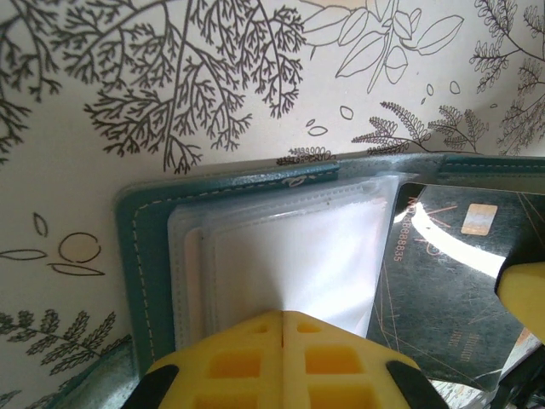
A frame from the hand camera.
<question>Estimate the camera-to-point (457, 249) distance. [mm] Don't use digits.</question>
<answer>one hundred eight millimetres</answer>
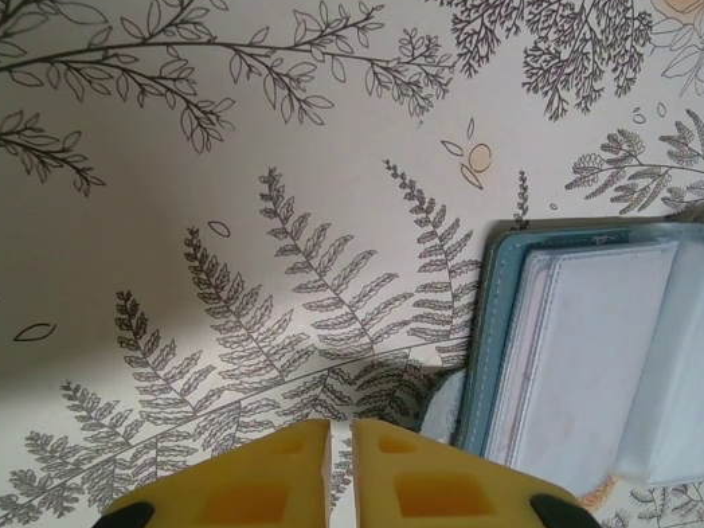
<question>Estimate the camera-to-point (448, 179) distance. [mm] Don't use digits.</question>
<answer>one hundred thirty millimetres</answer>
